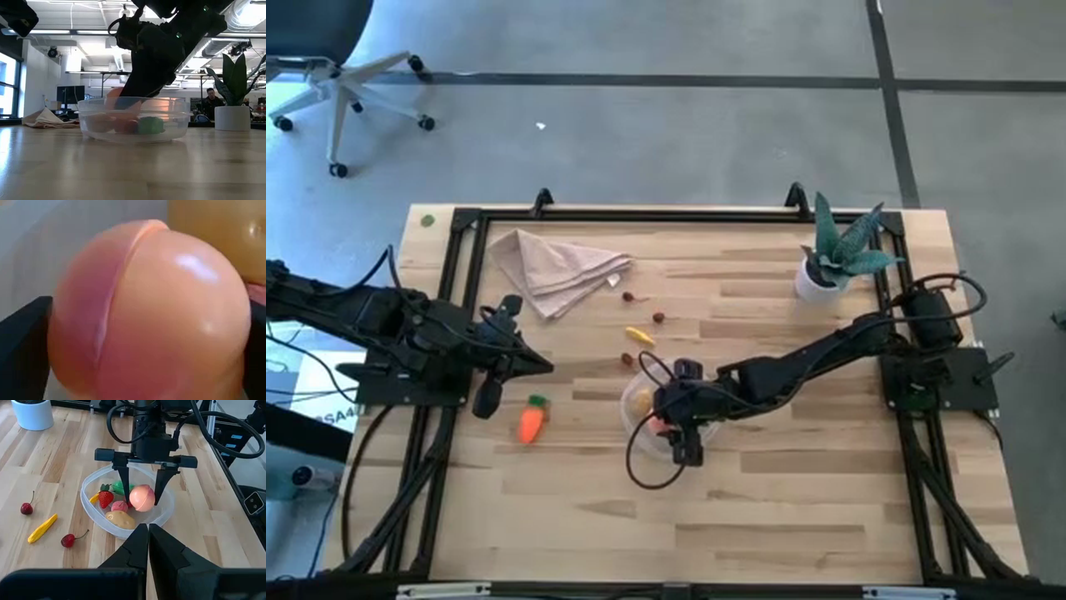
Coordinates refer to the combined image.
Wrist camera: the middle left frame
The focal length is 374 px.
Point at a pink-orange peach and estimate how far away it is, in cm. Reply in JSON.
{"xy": [150, 332], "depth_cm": 7.7}
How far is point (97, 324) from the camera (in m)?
0.08
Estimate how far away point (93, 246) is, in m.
0.09
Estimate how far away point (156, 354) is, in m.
0.08
